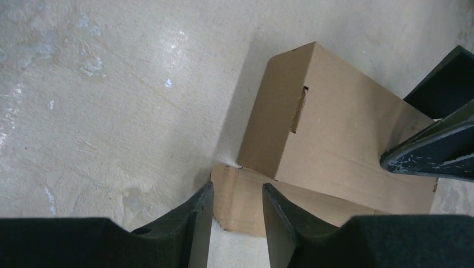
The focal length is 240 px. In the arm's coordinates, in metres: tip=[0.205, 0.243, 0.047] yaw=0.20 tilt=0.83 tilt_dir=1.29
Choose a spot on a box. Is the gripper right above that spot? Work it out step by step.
Box: pixel (328, 120)
Going straight down, the gripper lands at: (216, 168)
Error right in the image ≈ 0.060 m
Error up in the image ≈ 0.036 m
Image right, in the arm's axes = (cos(yaw), sin(yaw)) = (cos(0.20), sin(0.20)) = (0.980, 0.199)
Image up, in the arm's axes = (-sin(yaw), cos(yaw)) = (-0.199, 0.980)
Move = error right × image right + error up × image up = 0.060 × (0.980, 0.199) + 0.036 × (-0.199, 0.980) = (0.052, 0.047) m
New position = tip + move = (0.205, 0.243) + (0.052, 0.047) = (0.257, 0.290) m
Distance to move = √(0.052² + 0.047²) = 0.070 m
Lined up (within 0.02 m)? 0.070 ≥ 0.02, so no
